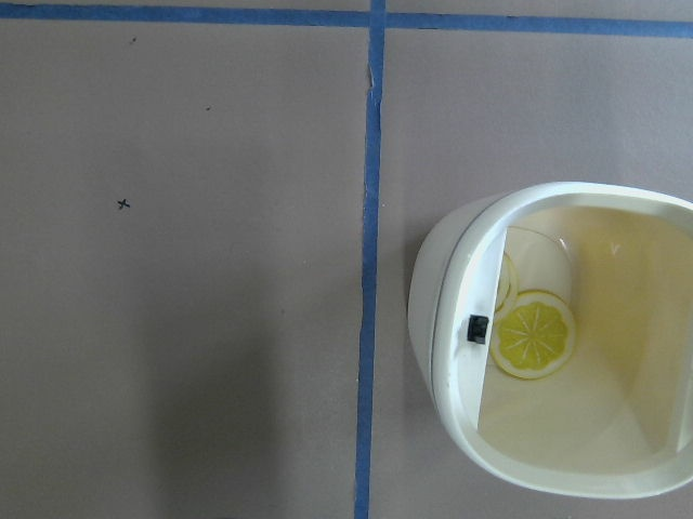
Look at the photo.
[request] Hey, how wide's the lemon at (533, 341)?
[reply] 6 cm.
